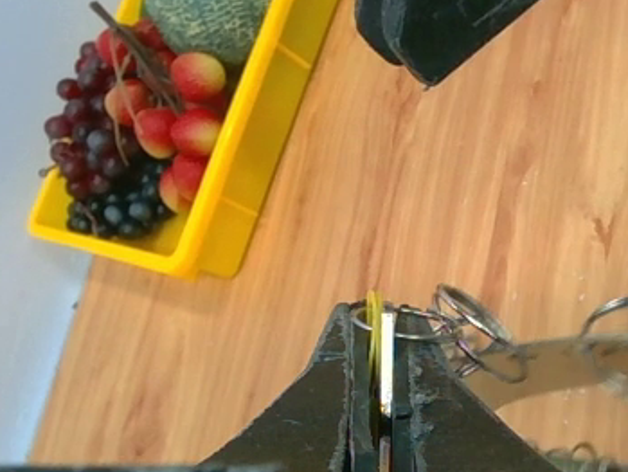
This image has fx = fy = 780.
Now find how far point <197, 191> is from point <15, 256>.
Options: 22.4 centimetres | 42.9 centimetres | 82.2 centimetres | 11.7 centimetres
22.4 centimetres

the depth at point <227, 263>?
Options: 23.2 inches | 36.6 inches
23.2 inches

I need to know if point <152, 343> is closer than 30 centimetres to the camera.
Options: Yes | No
No

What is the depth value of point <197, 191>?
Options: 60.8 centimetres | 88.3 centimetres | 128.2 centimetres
60.8 centimetres

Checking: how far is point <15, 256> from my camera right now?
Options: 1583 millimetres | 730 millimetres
730 millimetres

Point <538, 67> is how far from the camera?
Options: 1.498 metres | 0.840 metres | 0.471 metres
0.471 metres

